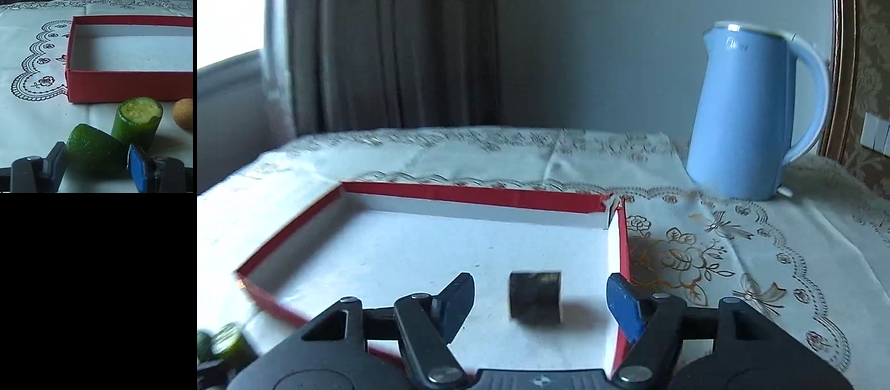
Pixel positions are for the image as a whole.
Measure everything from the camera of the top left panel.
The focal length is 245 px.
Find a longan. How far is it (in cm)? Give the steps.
Location: (187, 113)
Opposite edges: (187, 98), (187, 130)
Span in pixels = 130 − 98 = 32 px
Real span ≈ 2.7 cm
Distance from the camera = focal length × real span / span in pixels = 245 × 2.7 / 32 = 20.7 cm
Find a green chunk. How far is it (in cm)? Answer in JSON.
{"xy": [94, 154], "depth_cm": 14.0}
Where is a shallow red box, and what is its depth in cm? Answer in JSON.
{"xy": [139, 87], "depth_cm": 22.0}
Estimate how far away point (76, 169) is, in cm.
14.5
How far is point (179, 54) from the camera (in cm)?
32.8
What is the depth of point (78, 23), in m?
0.372
